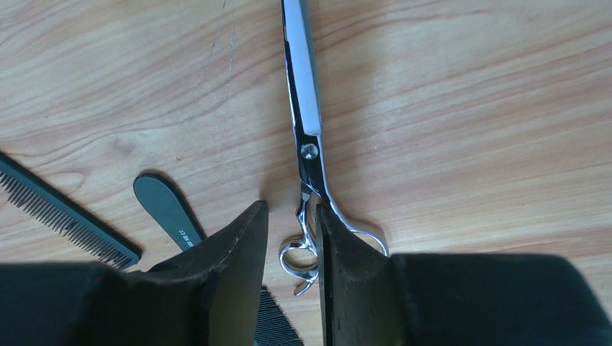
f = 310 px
1. Side offset from my fingertips to the scissors at (x=296, y=19)? Roughly is fine.
4 millimeters right.
2. how far is the long black comb at (x=43, y=202) off the gripper centerline, left or right? Roughly is fine.
128 millimeters left.
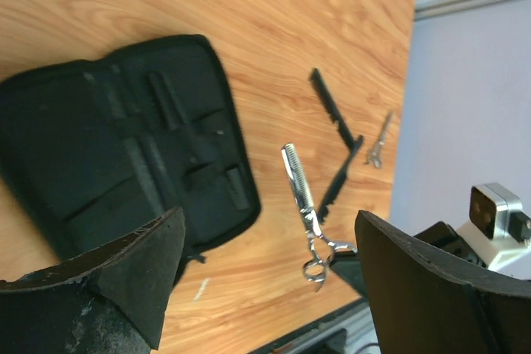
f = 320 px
3. Side offset from my fingertips to the scissors at (x=302, y=197)? Roughly is fine.
26 millimeters right.
4. how far is the black case at (x=107, y=134) off the gripper centerline, left or right? Roughly is fine.
139 millimeters left.
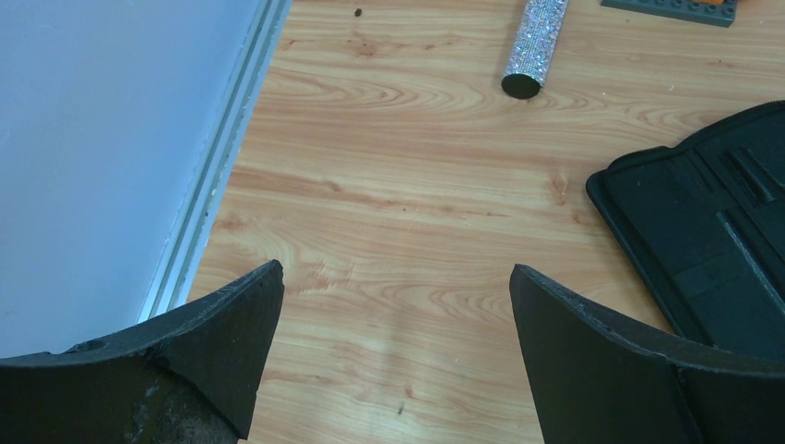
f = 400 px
5. Side offset from my fingertips to the glittery grey cylinder at (x=527, y=64)? Roughly is fine.
120 millimeters right.
6. how far is the black case at (x=688, y=199) off the gripper centerline, left or right? Roughly is fine.
247 millimeters right.
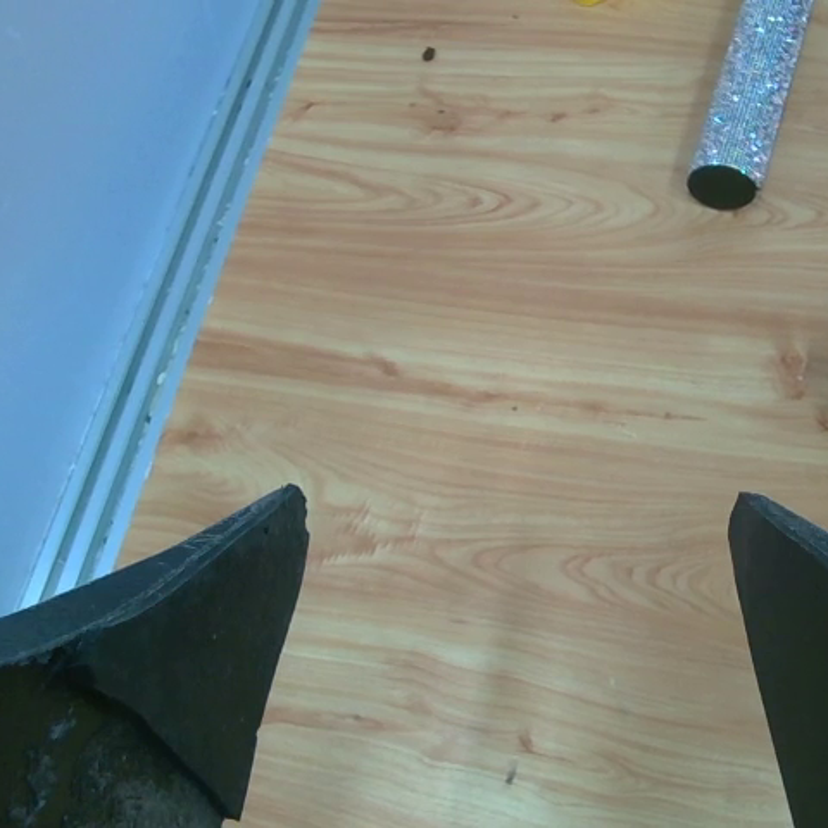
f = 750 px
7. Side offset from my fingertips to the glittery grey cylinder at (x=746, y=107)? Roughly is fine.
120 millimeters right.
